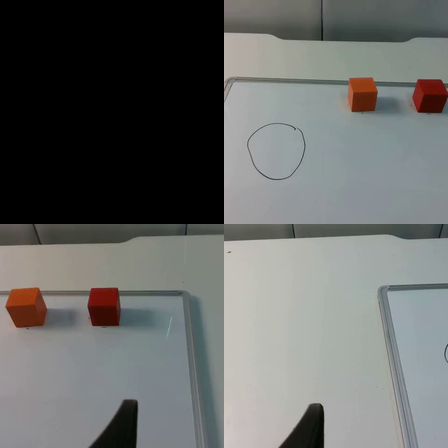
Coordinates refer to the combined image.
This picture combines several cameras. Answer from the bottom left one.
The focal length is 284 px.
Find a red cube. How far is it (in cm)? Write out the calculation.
Location: (103, 306)
Opposite edges: (103, 288), (103, 325)
Size in the image = 325 - 288 = 37 px
Actual size ≈ 6.7 cm
Distance from the camera = focal length * actual size / size in the image = 284 * 6.7 / 37 = 51.4 cm
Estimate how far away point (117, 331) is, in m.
0.512
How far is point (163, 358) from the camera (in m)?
0.469
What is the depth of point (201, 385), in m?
0.437
